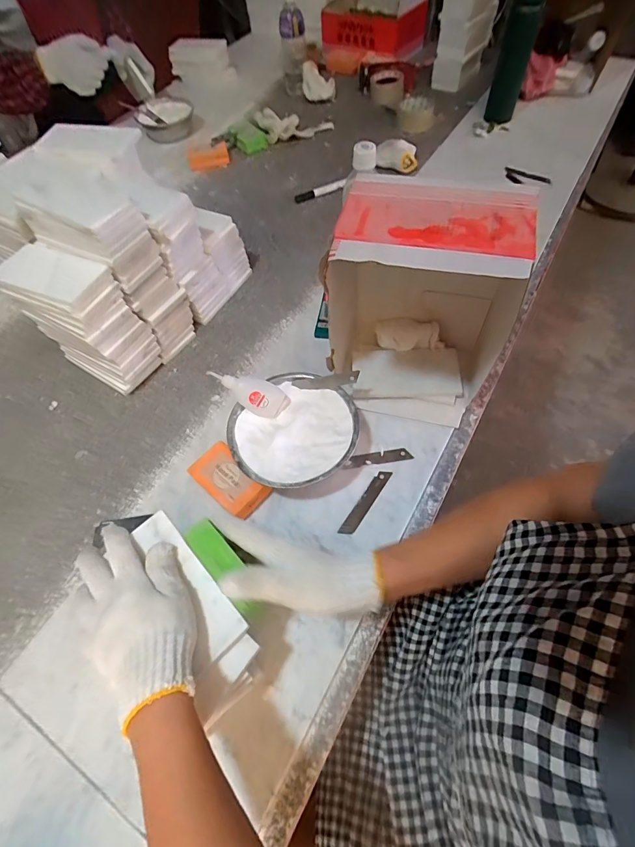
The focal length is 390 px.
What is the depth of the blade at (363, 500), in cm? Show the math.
Edges: (386, 471), (343, 534)
Physical size ≈ 9.6 cm
Apparent size = √((386 - 343)² + (534 - 471)²) = 76 px
Depth = focal length × physical size / apparent size = 390 × 9.6 / 76 = 49.3 cm
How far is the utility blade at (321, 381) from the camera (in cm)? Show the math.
Edges: (292, 385), (358, 377)
Physical size ≈ 8.9 cm
Apparent size = √((358 - 292)² + (385 - 377)²) = 66 px
Depth = focal length × physical size / apparent size = 390 × 8.9 / 66 = 52.6 cm
